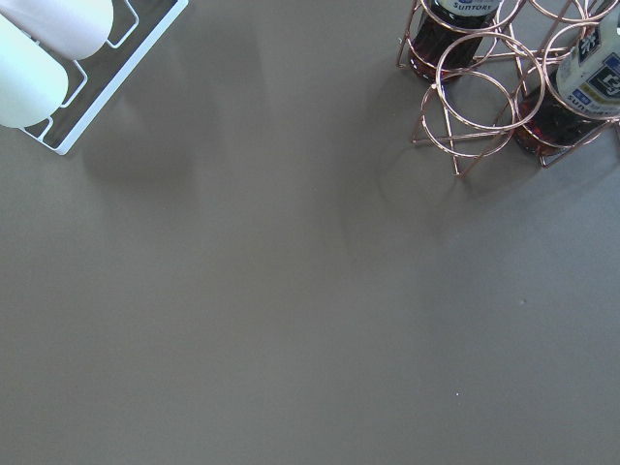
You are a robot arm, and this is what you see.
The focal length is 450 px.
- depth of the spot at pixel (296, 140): 47.7 cm
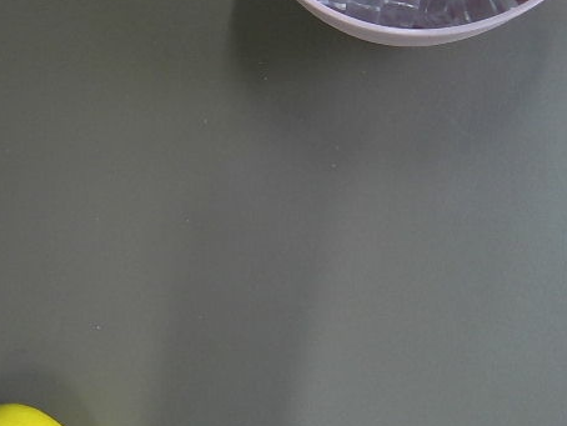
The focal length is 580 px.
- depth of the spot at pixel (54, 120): 39.9 cm
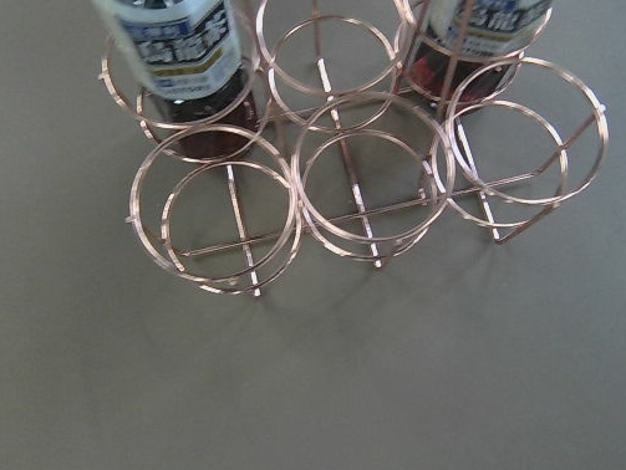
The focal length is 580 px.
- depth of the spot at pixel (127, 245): 42.3 cm
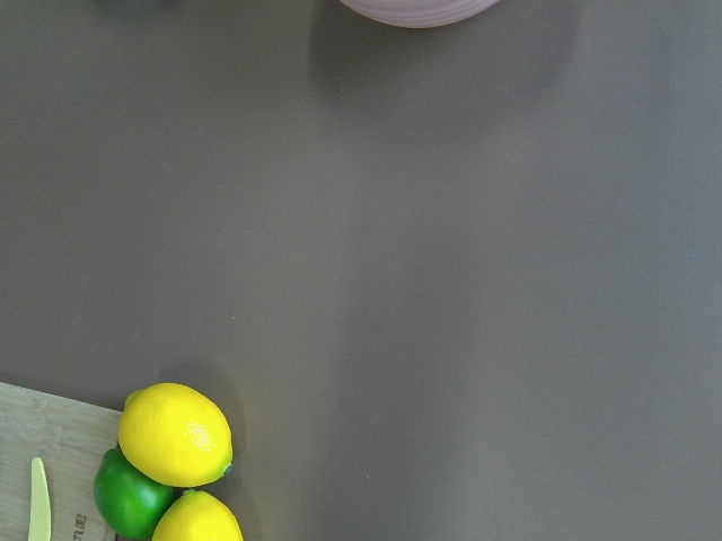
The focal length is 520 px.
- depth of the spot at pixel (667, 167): 33.8 cm
